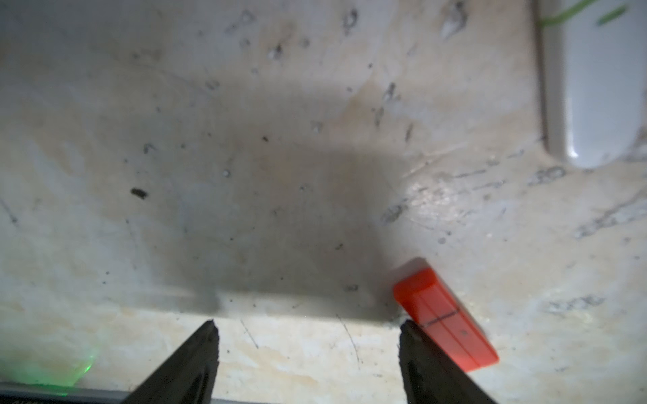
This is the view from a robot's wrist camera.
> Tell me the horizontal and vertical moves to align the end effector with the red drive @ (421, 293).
right by 3.9 centimetres; up by 2.1 centimetres
